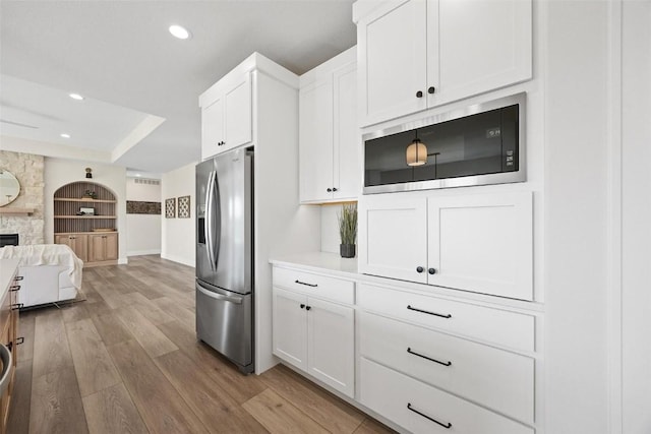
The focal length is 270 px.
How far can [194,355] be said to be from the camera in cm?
241

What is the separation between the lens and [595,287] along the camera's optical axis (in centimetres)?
99

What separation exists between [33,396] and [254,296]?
5.17 feet

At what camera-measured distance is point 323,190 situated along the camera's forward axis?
2174mm

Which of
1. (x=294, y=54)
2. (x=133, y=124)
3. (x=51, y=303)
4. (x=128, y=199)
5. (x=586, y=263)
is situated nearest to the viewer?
(x=586, y=263)

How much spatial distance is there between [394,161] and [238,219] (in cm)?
125

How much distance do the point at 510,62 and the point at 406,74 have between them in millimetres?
484

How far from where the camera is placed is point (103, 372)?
2.13m

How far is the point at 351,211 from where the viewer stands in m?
2.32

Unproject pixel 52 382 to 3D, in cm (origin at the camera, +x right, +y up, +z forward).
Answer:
(-201, -122, 200)

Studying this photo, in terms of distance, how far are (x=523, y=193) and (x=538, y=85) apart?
17.2 inches

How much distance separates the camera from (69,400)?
5.92ft

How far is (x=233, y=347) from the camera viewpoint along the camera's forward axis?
7.13 feet

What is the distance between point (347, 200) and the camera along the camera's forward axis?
2.08m

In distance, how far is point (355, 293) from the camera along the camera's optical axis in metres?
1.68

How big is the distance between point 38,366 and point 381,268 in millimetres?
2887

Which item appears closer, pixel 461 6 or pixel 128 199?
pixel 461 6

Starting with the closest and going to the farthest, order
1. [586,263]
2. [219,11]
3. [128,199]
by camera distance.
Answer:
[586,263] → [219,11] → [128,199]

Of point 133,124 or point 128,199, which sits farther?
point 128,199

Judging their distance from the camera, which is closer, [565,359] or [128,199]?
[565,359]

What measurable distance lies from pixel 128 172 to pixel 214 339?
26.1ft

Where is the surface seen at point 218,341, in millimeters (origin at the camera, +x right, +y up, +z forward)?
(-917, -1060, 2318)

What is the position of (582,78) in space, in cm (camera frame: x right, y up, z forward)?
(96, 51, 101)
